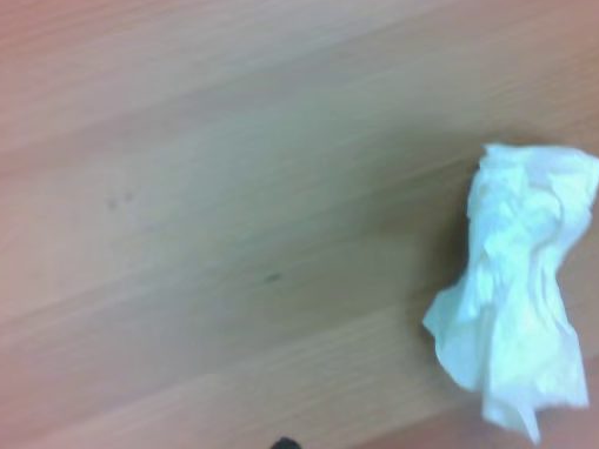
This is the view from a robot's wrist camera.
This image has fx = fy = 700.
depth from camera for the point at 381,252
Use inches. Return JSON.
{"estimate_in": 9.6}
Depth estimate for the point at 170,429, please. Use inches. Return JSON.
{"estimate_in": 9.5}
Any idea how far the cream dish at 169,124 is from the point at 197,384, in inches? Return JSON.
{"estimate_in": null}
